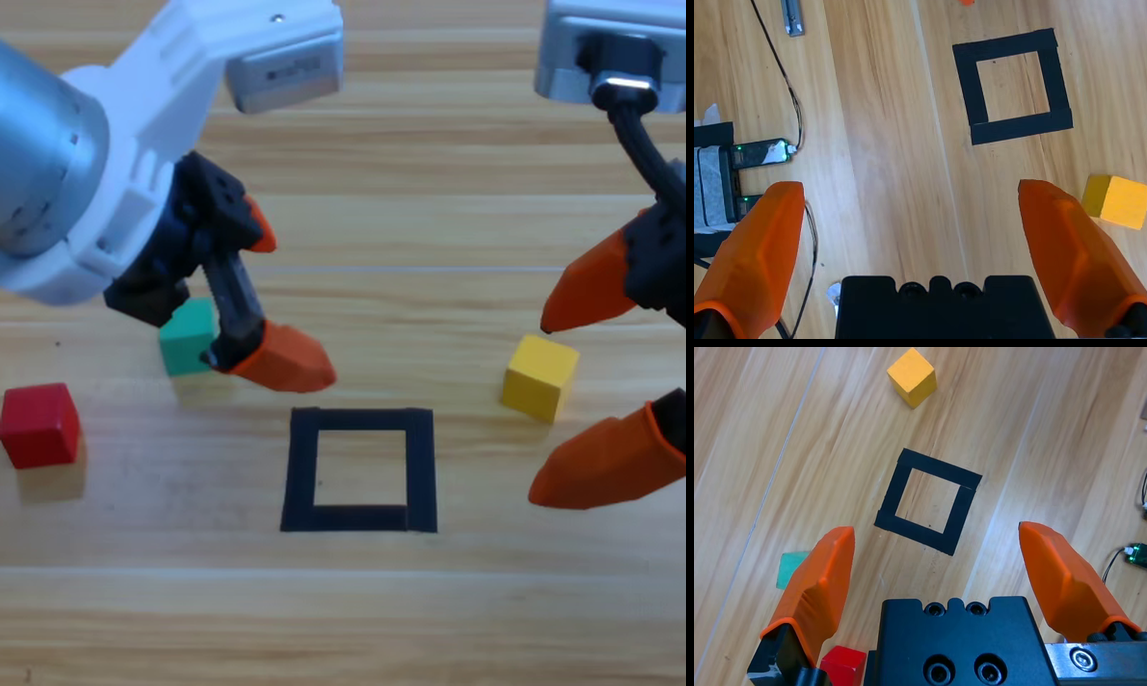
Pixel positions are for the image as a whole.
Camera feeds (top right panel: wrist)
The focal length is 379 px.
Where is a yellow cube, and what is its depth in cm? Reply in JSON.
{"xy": [1116, 201], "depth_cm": 33.1}
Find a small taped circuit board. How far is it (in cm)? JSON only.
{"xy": [735, 160], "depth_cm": 36.0}
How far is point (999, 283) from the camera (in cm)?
8.2
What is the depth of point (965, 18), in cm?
37.5
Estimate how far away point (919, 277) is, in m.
0.367
